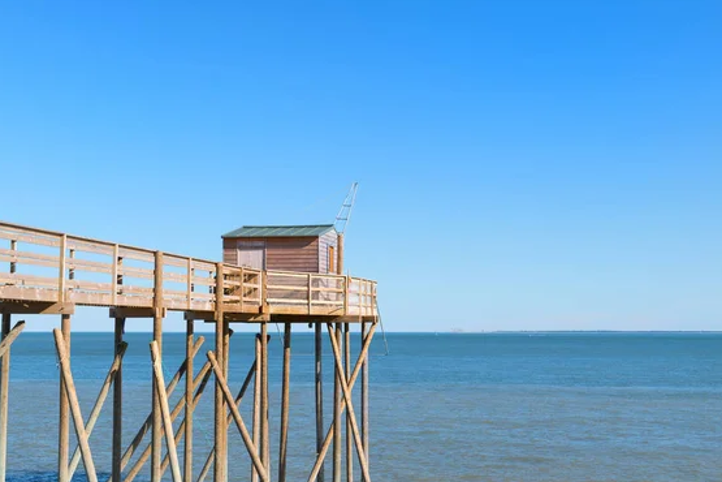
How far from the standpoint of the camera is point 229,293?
70.7 feet

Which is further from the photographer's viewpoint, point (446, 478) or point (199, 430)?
point (199, 430)

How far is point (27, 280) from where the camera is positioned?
1424cm

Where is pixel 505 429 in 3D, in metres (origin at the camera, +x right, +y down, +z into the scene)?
(7.56, 9.84, 44.94)

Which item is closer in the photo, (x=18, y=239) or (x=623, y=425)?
(x=18, y=239)

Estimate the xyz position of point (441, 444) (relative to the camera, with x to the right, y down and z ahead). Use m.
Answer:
(3.67, 9.27, 39.07)

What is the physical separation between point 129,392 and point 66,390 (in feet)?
167

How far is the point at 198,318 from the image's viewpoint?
20320mm

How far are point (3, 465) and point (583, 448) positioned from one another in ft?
94.6

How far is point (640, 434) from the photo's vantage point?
43243 mm

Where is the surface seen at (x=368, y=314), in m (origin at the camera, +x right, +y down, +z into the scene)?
(0.24, 2.26, 26.36)

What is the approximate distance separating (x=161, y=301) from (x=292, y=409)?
35151 millimetres

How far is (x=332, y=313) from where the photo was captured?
78.2 feet

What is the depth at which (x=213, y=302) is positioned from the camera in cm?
2006

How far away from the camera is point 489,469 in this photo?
33.1 metres

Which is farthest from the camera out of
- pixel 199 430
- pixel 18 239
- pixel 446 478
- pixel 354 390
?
pixel 354 390

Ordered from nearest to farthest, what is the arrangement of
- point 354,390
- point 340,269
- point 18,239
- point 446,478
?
point 18,239 < point 340,269 < point 446,478 < point 354,390

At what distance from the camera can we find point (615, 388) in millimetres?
73408

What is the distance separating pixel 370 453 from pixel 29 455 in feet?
45.2

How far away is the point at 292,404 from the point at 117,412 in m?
38.6

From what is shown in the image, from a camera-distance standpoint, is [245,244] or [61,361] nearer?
[61,361]

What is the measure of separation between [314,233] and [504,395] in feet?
140

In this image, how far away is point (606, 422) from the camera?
48.2 m
